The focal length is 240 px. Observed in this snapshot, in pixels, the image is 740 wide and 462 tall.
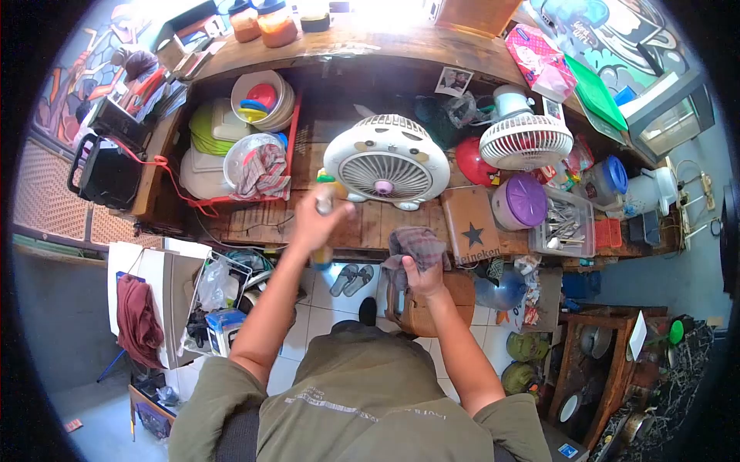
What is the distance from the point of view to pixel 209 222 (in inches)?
22.65

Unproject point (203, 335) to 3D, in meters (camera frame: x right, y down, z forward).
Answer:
(-0.588, 0.331, 0.595)

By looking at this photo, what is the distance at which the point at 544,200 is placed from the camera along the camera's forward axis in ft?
1.669

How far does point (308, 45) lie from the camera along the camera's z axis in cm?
33.1

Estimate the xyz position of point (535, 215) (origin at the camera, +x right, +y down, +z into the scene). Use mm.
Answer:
(415, -60, 513)

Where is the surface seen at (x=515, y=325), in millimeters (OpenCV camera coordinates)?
(905, 564, 1274)

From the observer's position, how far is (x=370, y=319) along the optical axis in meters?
1.437

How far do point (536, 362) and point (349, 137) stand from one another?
1792mm

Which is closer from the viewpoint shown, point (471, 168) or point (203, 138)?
point (203, 138)

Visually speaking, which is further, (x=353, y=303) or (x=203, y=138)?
(x=353, y=303)

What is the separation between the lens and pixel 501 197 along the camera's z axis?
544mm

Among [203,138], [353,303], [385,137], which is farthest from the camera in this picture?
[353,303]

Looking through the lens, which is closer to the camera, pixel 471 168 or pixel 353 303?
pixel 471 168

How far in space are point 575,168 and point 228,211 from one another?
1091mm

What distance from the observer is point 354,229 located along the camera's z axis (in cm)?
60.5

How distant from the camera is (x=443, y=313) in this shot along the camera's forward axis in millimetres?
431

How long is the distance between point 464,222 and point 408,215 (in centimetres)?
15.2

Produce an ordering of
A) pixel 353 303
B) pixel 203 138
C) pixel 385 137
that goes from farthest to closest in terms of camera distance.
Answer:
pixel 353 303 → pixel 203 138 → pixel 385 137

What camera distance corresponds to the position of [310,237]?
0.400m

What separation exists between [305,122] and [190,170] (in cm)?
36.7

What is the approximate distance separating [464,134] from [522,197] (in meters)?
0.256

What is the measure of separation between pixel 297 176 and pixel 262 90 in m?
0.261

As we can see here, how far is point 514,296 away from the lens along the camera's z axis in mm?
1111
